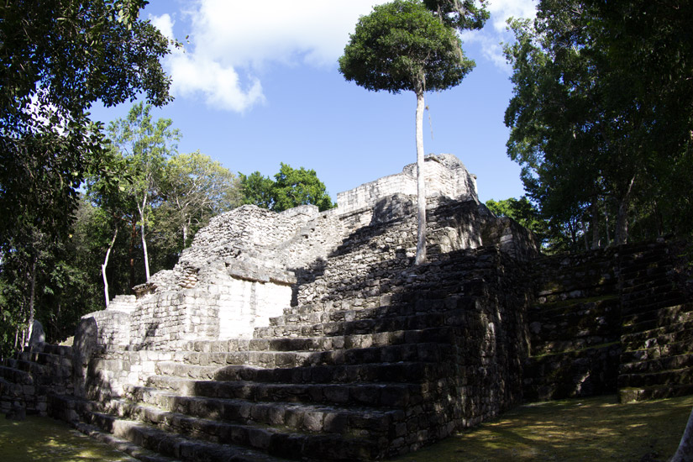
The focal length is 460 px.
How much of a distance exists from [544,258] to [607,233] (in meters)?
13.2

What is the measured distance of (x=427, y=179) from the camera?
59.9 ft

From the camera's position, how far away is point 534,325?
8602 mm

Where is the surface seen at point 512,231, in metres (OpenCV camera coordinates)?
(4.97, 0.01, 13.82)

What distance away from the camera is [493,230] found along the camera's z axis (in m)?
14.0

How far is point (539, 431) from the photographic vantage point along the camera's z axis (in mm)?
5082

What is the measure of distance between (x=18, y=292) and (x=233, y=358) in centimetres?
2006

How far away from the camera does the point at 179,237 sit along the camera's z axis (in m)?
26.4

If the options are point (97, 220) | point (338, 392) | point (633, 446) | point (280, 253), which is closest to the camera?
point (633, 446)

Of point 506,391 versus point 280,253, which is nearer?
point 506,391

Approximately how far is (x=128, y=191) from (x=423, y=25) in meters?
16.6

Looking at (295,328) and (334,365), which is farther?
(295,328)

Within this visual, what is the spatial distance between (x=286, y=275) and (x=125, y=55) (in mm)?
5563

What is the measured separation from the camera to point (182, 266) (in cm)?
1652

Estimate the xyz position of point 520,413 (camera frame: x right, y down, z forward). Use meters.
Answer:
(2.41, 2.53, 6.40)

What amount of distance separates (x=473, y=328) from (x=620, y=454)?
2543 millimetres

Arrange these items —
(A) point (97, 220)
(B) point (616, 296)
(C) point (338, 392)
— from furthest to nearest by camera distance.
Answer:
(A) point (97, 220)
(B) point (616, 296)
(C) point (338, 392)

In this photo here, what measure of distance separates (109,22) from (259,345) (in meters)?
5.40

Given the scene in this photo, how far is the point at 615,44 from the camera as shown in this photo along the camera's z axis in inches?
227

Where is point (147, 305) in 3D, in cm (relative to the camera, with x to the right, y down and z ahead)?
(-498, 186, 1157)

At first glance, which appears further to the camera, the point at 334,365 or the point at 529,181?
the point at 529,181

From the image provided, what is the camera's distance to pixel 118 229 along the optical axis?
2577 cm

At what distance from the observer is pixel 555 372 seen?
7391mm
